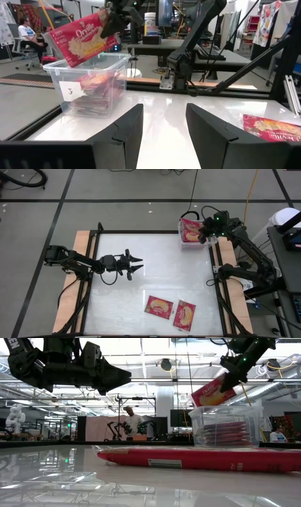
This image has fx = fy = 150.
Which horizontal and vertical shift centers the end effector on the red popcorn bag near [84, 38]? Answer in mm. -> left by 187 mm; up by 38 mm
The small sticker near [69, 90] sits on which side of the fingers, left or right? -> left
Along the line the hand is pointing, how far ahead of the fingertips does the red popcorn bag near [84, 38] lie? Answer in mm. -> 319 mm
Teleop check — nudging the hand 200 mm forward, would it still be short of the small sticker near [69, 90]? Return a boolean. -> true
